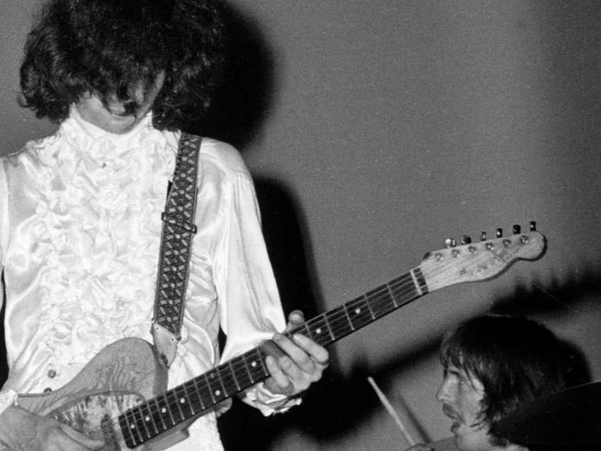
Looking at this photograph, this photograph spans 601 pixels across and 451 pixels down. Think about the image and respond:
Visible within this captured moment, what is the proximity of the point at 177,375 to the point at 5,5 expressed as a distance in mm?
1916

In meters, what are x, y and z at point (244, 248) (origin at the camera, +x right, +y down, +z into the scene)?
(-0.11, 0.05, 2.56)

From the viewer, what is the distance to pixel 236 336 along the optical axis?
247 centimetres

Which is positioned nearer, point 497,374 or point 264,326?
point 264,326

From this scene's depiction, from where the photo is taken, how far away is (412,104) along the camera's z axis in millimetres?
4140

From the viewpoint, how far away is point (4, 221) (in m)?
2.57

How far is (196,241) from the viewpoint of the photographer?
101 inches

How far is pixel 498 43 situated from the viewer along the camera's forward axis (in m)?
4.13

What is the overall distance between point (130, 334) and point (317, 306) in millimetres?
1699

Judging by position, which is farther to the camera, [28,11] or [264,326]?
[28,11]

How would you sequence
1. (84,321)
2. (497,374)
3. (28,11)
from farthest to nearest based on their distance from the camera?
(28,11) → (497,374) → (84,321)

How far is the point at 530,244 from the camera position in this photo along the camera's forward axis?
238 cm

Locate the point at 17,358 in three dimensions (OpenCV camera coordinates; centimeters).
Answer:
(-54, 25, 248)

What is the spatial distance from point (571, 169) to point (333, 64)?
32.5 inches

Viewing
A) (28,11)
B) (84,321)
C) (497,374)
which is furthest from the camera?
(28,11)

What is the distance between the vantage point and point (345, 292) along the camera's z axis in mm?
4133

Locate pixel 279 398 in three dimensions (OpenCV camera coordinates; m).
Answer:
(-0.04, 0.32, 2.43)

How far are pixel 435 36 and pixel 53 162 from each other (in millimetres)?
1862

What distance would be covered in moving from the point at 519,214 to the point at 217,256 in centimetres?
172

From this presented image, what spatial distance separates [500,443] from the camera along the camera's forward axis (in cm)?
315

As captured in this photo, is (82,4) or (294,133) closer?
(82,4)

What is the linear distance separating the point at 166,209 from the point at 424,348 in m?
1.75

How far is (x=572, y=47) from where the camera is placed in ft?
13.4
